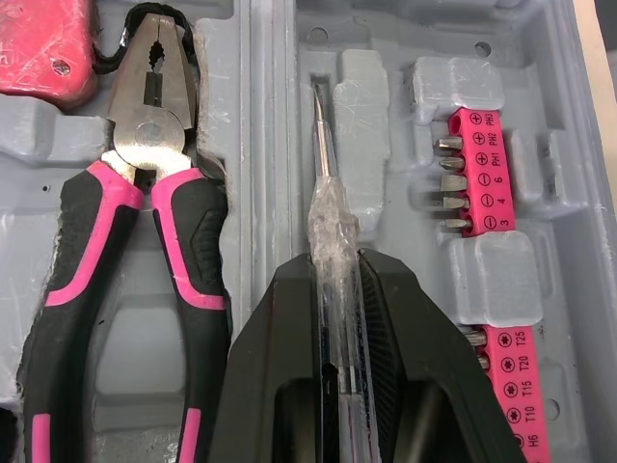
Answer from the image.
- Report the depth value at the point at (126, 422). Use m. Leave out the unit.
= 0.107
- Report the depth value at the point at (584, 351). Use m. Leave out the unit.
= 0.126
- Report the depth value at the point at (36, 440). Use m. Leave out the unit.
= 0.097
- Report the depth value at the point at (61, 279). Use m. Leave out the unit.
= 0.107
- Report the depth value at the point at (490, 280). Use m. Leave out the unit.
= 0.120
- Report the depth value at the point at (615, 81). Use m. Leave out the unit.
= 0.142
